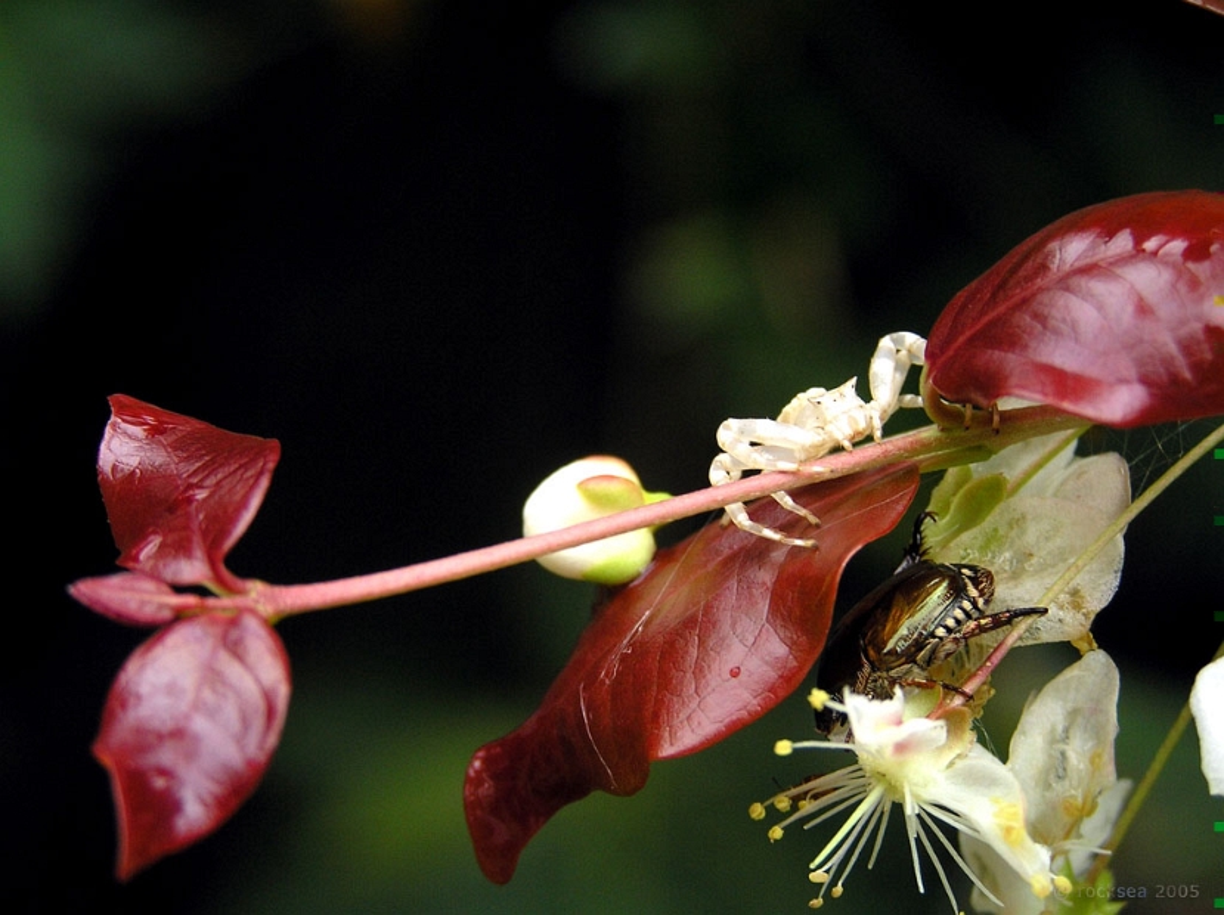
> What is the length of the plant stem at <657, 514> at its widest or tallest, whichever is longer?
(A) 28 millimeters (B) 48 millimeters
B
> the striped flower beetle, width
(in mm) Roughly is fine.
8 millimeters
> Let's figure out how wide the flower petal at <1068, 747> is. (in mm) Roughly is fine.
6 millimeters
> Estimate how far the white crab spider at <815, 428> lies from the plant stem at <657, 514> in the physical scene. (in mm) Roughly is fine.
14 millimeters
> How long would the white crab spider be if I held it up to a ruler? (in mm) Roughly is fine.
15 millimeters
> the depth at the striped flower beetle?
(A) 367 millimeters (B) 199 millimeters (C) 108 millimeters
C
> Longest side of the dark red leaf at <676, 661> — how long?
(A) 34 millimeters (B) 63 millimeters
A
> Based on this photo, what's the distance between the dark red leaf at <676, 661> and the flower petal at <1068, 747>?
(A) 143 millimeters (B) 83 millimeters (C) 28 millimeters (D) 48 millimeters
C
